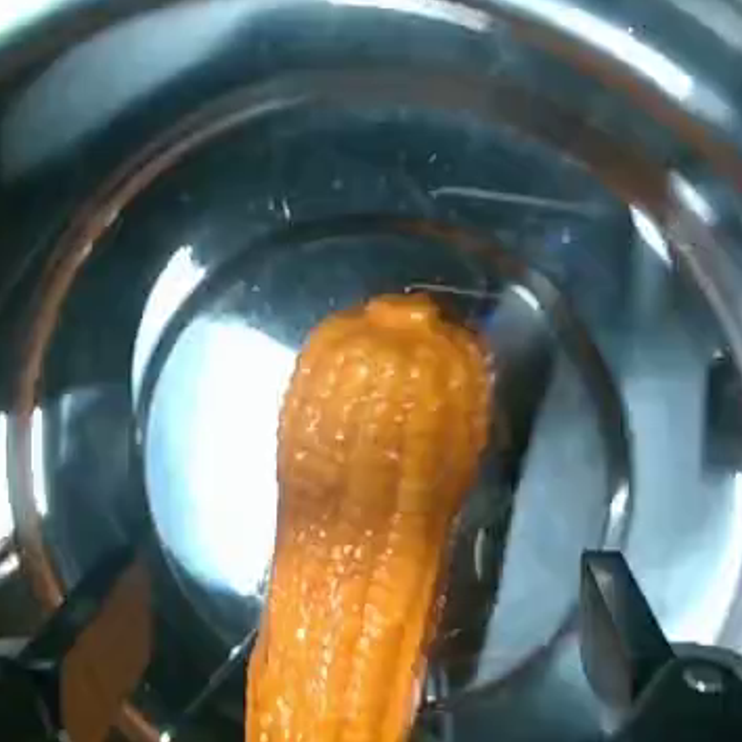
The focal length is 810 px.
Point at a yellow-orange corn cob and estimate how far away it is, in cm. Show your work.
Pixel: (384, 413)
Endpoints: (277, 530), (443, 550)
Span in the image = sqrt((443 - 277)^2 + (550 - 530)^2) = 167 px
Real span ≈ 3.7 cm
Depth = focal length * real span / span in the image = 810 * 3.7 / 167 = 17.9 cm
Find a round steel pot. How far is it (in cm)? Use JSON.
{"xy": [208, 86], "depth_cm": 19.8}
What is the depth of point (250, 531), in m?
0.221
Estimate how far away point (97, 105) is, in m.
0.194
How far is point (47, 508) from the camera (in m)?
0.223
